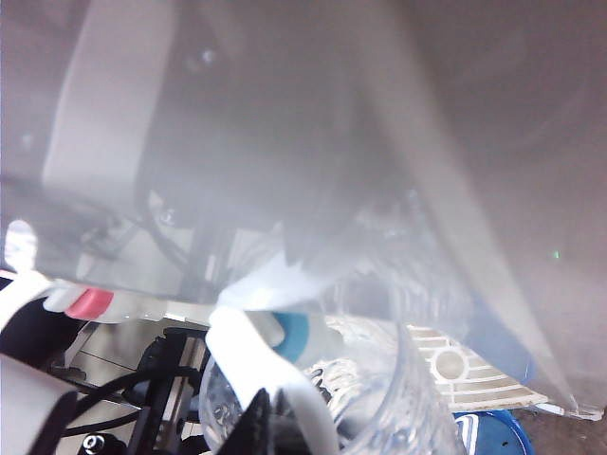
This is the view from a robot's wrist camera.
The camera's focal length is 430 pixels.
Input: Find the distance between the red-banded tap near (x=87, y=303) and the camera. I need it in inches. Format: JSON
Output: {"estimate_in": 7}
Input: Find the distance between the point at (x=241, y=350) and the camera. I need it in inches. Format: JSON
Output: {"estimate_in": 4}
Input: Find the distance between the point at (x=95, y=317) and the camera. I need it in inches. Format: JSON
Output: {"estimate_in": 8}
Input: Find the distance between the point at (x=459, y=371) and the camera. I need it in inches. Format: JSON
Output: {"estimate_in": 11}
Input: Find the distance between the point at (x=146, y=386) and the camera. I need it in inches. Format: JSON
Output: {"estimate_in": 7}
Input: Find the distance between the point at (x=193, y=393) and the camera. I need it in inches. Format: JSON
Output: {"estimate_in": 7}
